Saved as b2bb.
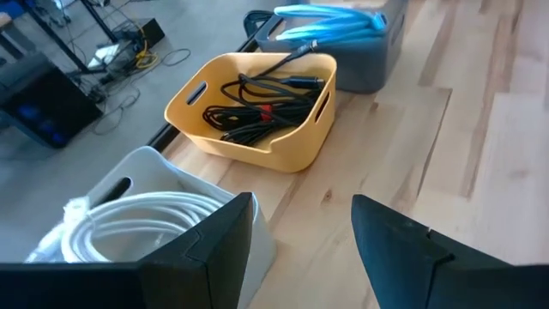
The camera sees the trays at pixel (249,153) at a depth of 0.3 meters.
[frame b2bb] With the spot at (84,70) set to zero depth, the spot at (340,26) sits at -2.8 meters.
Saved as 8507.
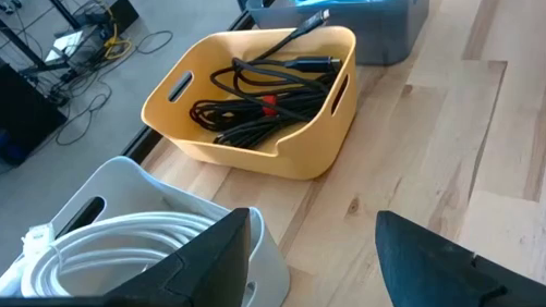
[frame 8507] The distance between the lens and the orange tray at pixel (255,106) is 0.4 meters.
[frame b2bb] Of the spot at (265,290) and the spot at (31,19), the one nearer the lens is the spot at (265,290).
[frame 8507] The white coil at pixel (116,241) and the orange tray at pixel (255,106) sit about 0.2 meters from each other.
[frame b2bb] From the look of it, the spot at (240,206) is 0.1 meters from the camera.
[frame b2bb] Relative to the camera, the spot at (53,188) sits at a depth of 2.1 meters.
